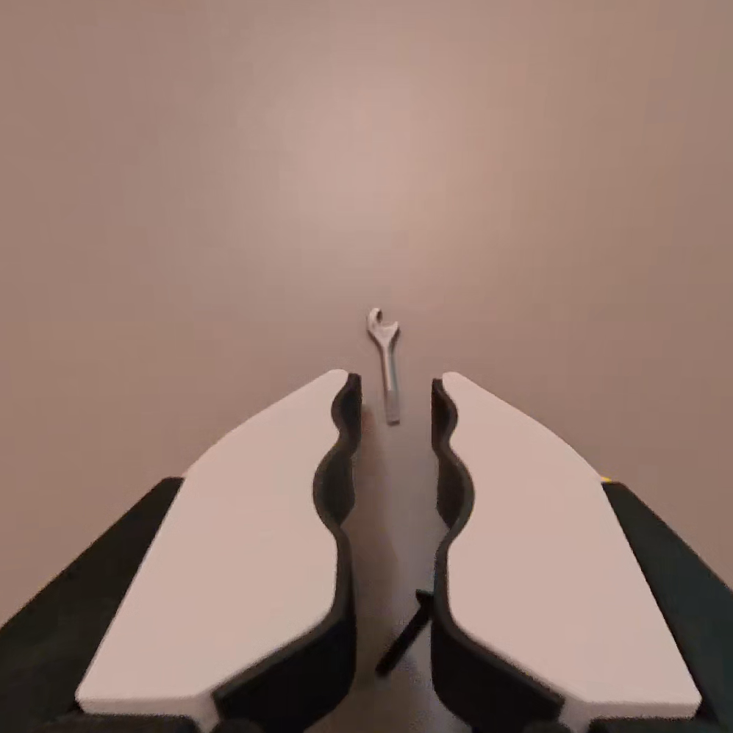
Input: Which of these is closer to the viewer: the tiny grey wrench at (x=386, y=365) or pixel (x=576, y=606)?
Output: pixel (x=576, y=606)
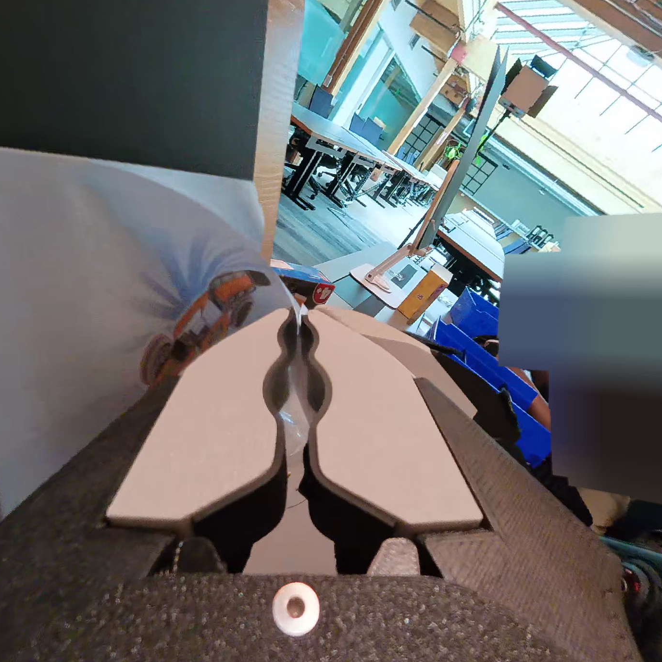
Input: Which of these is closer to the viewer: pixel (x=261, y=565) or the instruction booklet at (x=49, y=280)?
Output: instruction booklet at (x=49, y=280)
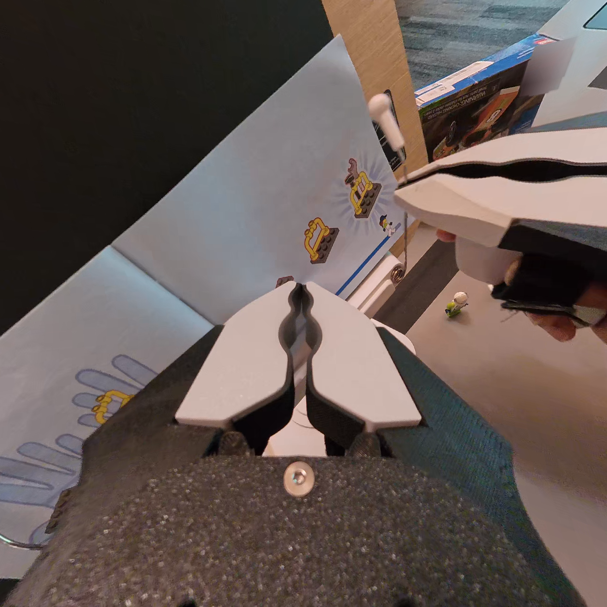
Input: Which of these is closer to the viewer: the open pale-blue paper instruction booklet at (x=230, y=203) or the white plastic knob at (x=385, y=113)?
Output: open pale-blue paper instruction booklet
